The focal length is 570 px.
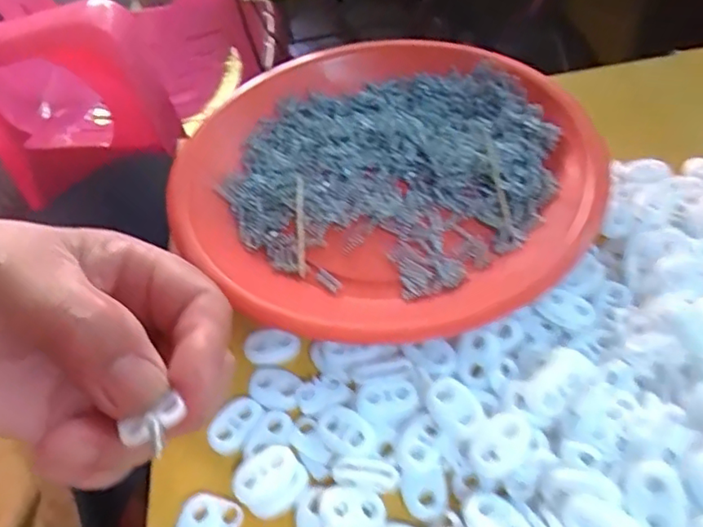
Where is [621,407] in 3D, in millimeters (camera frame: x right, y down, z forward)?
(86, 46, 182)

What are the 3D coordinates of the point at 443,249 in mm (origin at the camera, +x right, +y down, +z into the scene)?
(40, -6, 251)

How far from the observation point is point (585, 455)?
0.173 meters

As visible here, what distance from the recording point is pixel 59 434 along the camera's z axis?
0.491 ft

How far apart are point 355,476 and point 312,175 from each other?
0.501 ft

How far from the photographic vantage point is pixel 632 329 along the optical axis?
20.0 centimetres

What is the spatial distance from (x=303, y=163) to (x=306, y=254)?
2.26 inches

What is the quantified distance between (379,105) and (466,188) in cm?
7.8

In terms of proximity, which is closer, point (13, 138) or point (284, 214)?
point (284, 214)

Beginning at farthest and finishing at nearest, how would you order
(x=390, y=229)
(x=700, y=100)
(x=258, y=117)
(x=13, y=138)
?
(x=13, y=138), (x=700, y=100), (x=258, y=117), (x=390, y=229)

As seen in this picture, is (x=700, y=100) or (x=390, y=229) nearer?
(x=390, y=229)

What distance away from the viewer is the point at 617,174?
260 millimetres

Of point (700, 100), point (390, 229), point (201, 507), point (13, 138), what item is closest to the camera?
point (201, 507)

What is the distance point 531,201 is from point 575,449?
0.119 metres

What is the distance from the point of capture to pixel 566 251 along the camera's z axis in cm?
23.2

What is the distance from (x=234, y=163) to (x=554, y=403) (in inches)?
7.58

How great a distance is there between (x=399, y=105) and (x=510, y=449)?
0.197 m

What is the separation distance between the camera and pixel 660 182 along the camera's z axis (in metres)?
0.256

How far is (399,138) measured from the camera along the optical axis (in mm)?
290

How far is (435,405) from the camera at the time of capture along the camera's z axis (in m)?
0.192

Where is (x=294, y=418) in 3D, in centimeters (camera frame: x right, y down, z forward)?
(-2.1, 5.7, 20.8)

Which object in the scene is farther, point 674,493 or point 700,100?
point 700,100

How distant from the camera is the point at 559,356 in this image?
194mm
